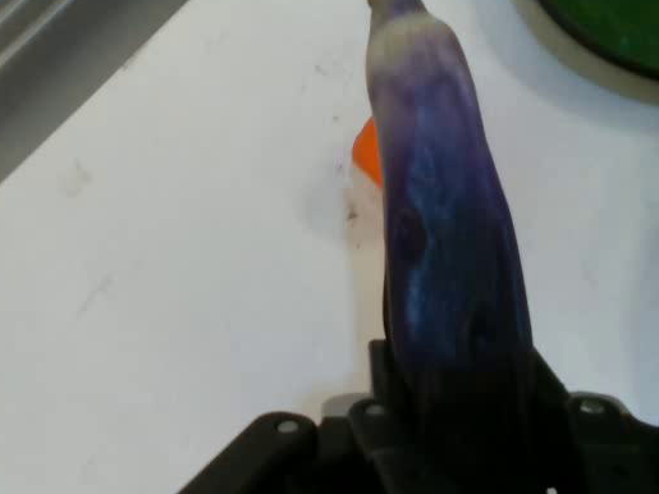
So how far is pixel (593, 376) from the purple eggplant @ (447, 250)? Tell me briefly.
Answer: Roughly 24.7 cm in a straight line.
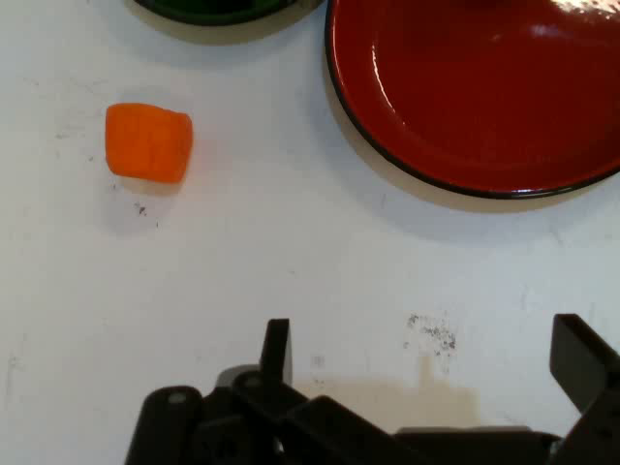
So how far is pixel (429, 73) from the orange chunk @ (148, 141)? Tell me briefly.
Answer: Roughly 20.2 cm in a straight line.
